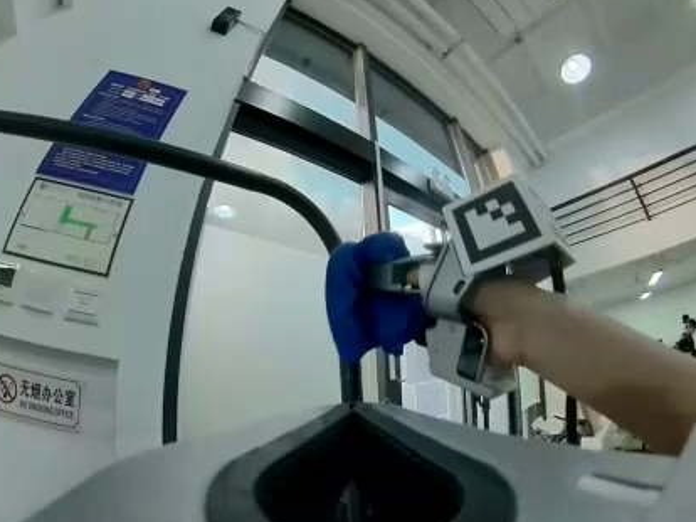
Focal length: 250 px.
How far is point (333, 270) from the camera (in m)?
0.264
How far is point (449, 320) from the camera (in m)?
0.187
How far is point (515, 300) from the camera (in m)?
0.161
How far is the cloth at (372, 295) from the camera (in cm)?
25.9
